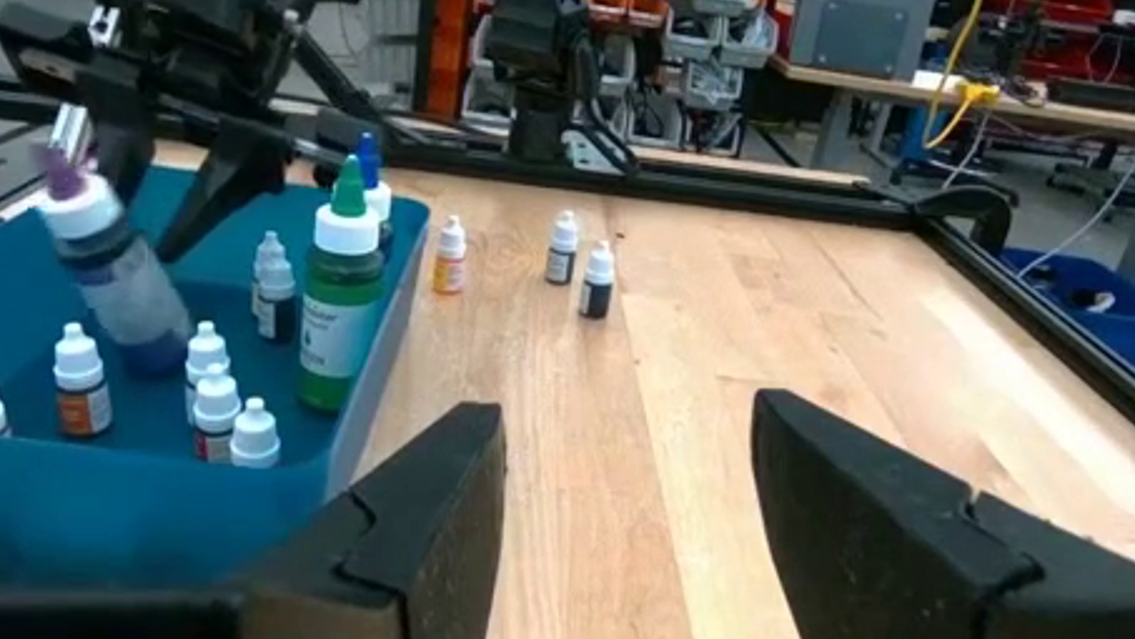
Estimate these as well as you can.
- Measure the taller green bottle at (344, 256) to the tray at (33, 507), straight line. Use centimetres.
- 14.9 cm.
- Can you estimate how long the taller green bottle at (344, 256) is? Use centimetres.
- 11.4 cm.
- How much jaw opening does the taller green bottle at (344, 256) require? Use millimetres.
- 33 mm.
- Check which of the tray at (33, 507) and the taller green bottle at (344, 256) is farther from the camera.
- The taller green bottle.
